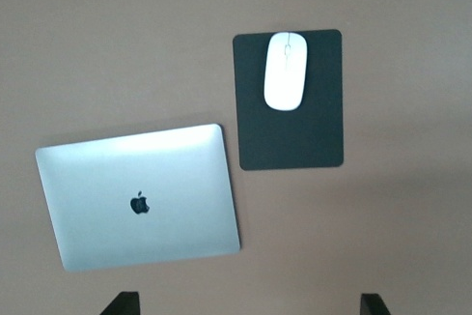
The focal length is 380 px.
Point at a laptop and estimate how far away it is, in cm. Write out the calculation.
Position in the image: (145, 198)
Edge pixels: (49, 212), (230, 187)
Size in the image = sqrt((230 - 49)^2 + (212 - 187)^2) = 183 px
True size ≈ 30.6 cm
Distance = focal length * true size / size in the image = 380 * 30.6 / 183 = 63.5 cm
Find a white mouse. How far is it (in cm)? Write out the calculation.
Position in the image: (286, 58)
Edge pixels: (281, 110), (289, 31)
Size in the image = sqrt((289 - 281)^2 + (110 - 31)^2) = 79 px
True size ≈ 11.6 cm
Distance = focal length * true size / size in the image = 380 * 11.6 / 79 = 55.8 cm
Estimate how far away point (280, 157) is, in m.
0.596
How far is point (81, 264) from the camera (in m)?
0.633
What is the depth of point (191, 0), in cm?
55.9
